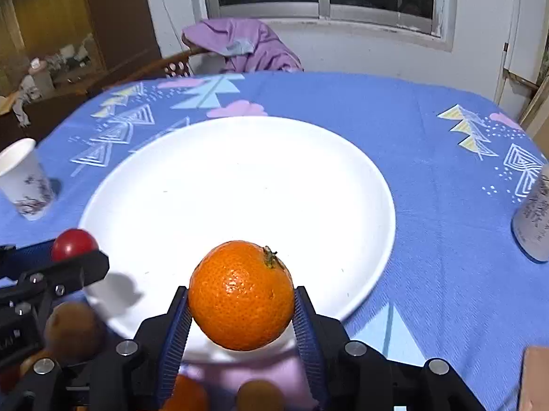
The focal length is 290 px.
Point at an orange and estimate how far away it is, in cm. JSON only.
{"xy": [239, 287], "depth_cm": 10.3}
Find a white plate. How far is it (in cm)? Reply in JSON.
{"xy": [286, 186], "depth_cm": 26.3}
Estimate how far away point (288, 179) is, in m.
0.269
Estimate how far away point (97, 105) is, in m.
0.503
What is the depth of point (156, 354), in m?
0.077
